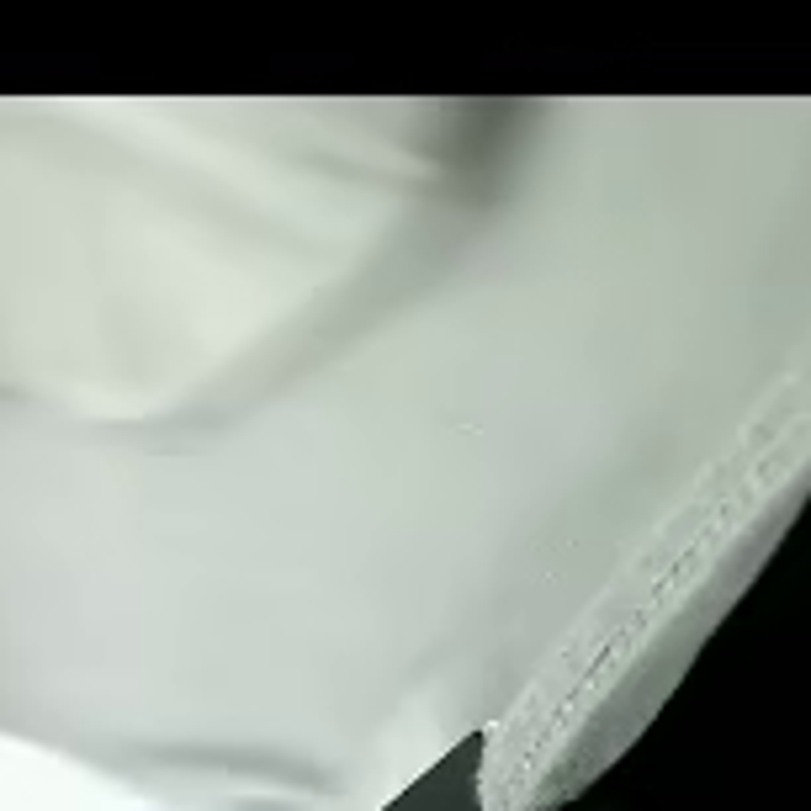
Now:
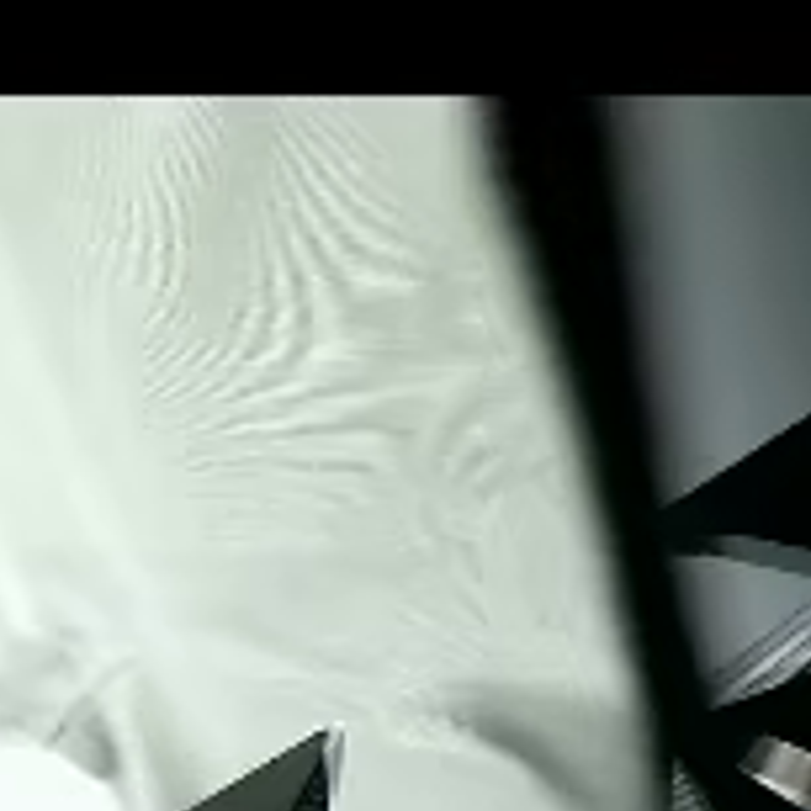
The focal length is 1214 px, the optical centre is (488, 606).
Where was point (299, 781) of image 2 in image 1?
on the gripper
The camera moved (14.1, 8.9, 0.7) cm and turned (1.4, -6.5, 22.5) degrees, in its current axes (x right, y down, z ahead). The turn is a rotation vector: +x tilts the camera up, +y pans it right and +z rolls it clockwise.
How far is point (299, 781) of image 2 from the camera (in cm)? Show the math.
Same point in image 1: it moves with the camera, so can't triangulate
Depth ~ 17.7 cm
